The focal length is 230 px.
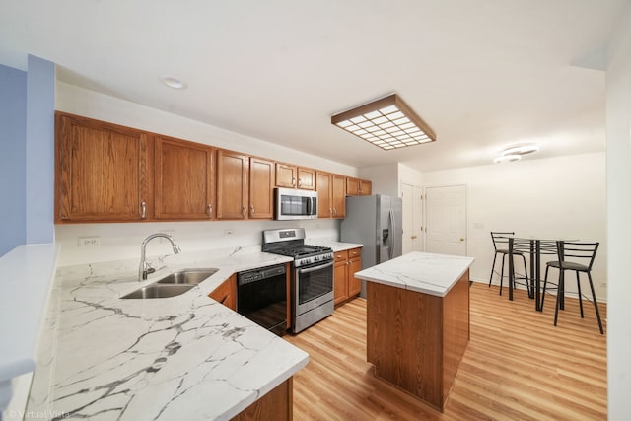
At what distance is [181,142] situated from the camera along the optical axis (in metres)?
2.13

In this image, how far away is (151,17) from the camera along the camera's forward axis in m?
1.18

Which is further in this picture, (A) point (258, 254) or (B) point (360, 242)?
(B) point (360, 242)

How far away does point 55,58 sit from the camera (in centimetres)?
151

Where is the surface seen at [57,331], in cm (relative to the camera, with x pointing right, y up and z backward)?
(-113, -53, -101)

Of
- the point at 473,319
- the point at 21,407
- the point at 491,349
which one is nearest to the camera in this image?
the point at 21,407

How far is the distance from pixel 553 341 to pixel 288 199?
3.39 meters

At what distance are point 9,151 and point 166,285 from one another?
138 centimetres

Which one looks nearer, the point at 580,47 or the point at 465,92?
the point at 580,47

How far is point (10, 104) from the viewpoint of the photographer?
160 cm

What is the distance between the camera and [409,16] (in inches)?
45.8

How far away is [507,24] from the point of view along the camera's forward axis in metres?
1.21

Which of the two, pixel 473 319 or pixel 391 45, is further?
pixel 473 319

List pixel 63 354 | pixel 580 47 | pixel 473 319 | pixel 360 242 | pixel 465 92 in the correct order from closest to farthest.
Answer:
pixel 63 354, pixel 580 47, pixel 465 92, pixel 473 319, pixel 360 242

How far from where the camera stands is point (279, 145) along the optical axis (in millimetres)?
3363

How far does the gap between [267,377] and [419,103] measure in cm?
228

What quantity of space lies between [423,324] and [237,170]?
2.26 m

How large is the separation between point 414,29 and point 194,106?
1.91 metres

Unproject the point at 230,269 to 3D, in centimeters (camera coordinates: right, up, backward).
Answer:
(-79, -55, -214)

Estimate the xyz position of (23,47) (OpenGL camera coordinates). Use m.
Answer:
(-1.78, 0.99, -1.41)

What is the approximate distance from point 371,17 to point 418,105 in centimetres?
117

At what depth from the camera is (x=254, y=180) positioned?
270cm

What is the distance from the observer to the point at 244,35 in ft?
4.24
